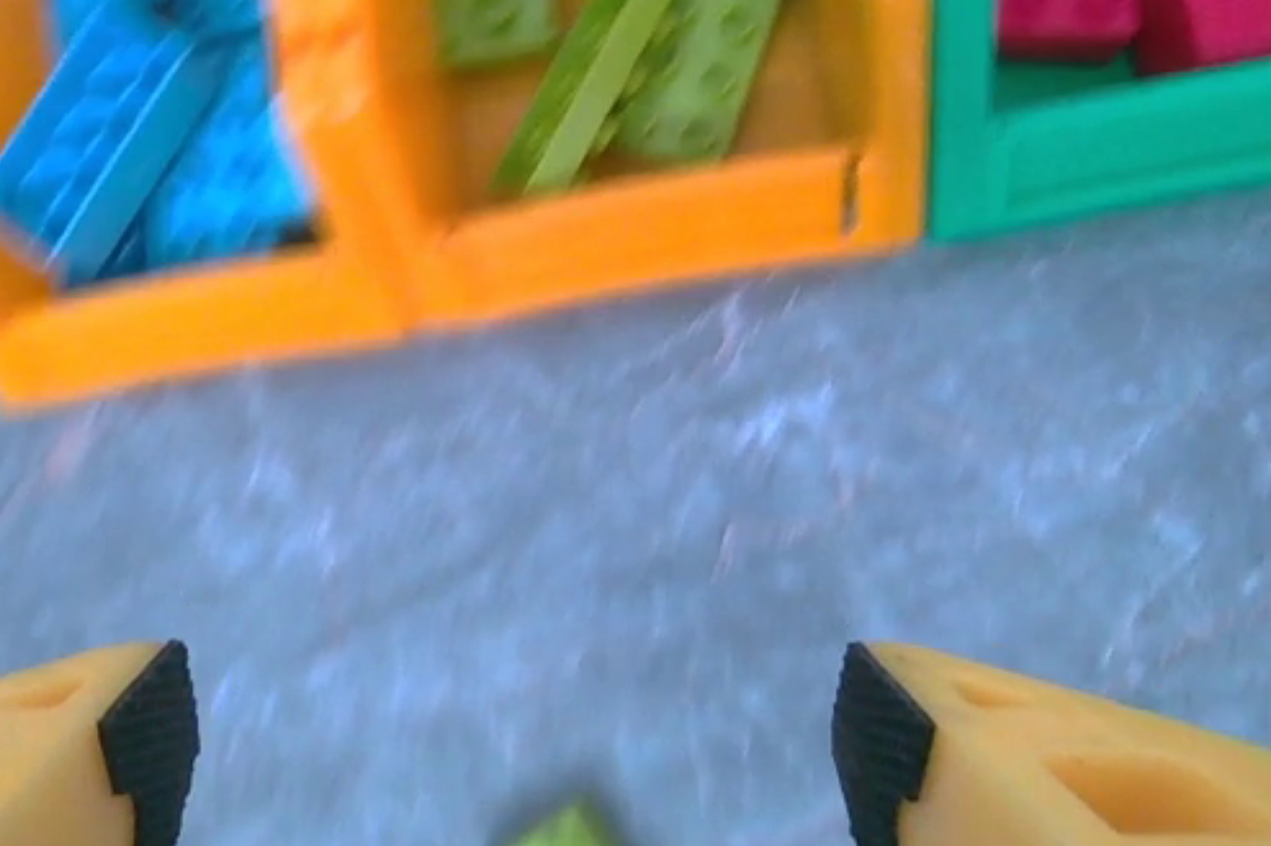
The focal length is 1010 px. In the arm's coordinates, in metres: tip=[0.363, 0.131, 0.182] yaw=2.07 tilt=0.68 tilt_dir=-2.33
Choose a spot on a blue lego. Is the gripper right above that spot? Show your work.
Blue lego: at (129, 88)
Spot straight below the gripper: (674, 573)
Offset right in the picture ≈ -0.130 m
Offset up in the picture ≈ 0.122 m
Picture right, in the arm's axes = (cos(yaw), sin(yaw)) = (cos(2.07), sin(2.07)) = (-0.479, 0.878)
Picture up, in the arm's axes = (-sin(yaw), cos(yaw)) = (-0.878, -0.479)
Move = offset right * picture right + offset up * picture up = -0.130 * (-0.479, 0.878) + 0.122 * (-0.878, -0.479) = (-0.045, -0.173) m
Target = tip + move = (0.363, 0.131) + (-0.045, -0.173) = (0.318, -0.042) m
Length of the move = sqrt((-0.045)^2 + (-0.173)^2) = 0.179 m
Lined up (within 0.02 m)? 0.179 >= 0.02, so no
